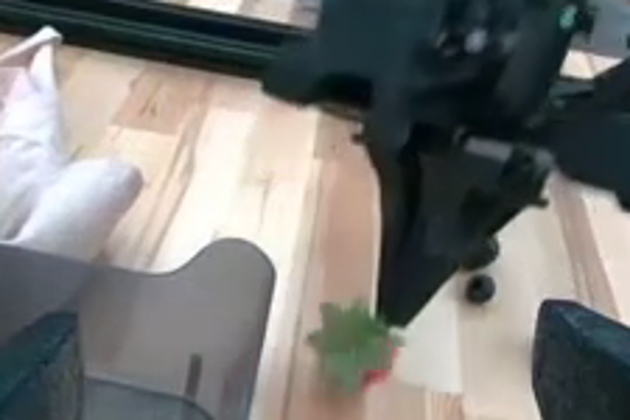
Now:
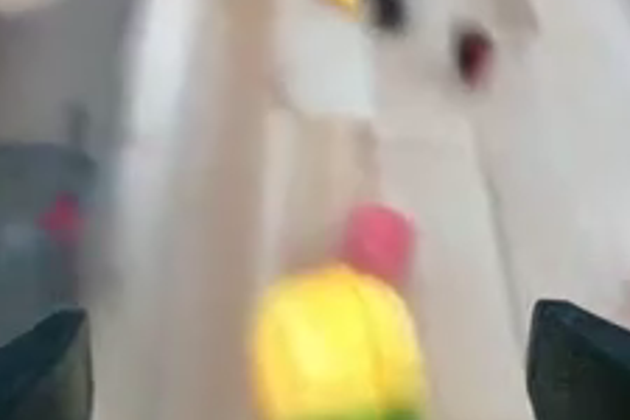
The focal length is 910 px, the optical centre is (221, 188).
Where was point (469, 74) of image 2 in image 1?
hidden
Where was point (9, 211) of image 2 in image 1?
out of view
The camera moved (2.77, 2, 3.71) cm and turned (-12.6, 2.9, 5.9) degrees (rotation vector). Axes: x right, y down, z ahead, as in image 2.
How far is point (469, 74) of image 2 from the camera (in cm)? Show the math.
Match in image 1: hidden, so can't triangulate
Estimated depth ~ 41.1 cm
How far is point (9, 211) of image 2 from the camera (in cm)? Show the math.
Match in image 1: out of view, so can't triangulate
Estimated depth ~ 32.9 cm
